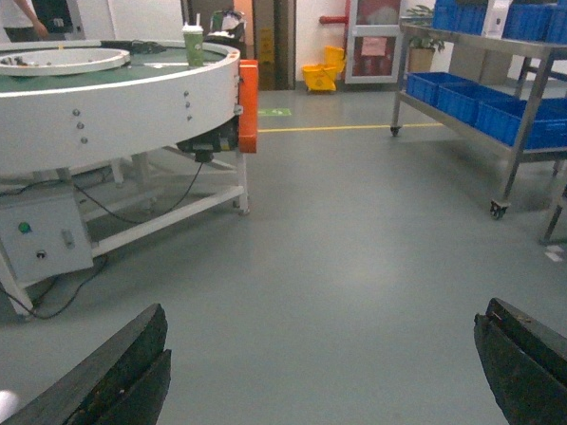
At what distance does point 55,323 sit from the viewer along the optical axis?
148.3cm

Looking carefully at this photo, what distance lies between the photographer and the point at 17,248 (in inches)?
53.65

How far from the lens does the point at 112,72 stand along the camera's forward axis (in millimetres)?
1701

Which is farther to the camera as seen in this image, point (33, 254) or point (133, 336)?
point (33, 254)

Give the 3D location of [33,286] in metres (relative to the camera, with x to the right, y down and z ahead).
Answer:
(-1.084, 0.325, 1.677)

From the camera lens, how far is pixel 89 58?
2.014 meters

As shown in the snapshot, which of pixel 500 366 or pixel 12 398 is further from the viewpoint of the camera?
pixel 12 398

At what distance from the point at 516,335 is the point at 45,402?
97mm

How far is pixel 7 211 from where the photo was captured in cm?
130.4

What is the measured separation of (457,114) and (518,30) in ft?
1.809

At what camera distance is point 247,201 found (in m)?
2.193

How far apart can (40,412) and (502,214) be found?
95.53 inches

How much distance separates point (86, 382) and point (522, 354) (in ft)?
0.291

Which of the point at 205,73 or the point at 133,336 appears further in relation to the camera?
the point at 205,73

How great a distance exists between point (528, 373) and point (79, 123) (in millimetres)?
1381

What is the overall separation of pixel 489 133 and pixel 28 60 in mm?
2498

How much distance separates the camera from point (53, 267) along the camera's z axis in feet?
4.759

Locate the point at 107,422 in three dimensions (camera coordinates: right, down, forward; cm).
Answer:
(-3.4, 4.1, 7.5)

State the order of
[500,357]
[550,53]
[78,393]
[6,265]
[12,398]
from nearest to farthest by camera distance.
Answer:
[78,393] < [500,357] < [12,398] < [6,265] < [550,53]

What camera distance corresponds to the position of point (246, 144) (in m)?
1.828

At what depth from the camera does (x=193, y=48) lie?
166.3 cm

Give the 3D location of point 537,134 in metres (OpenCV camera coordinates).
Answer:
(1.315, -0.408, 1.959)

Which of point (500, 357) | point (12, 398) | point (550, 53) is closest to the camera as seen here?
point (500, 357)
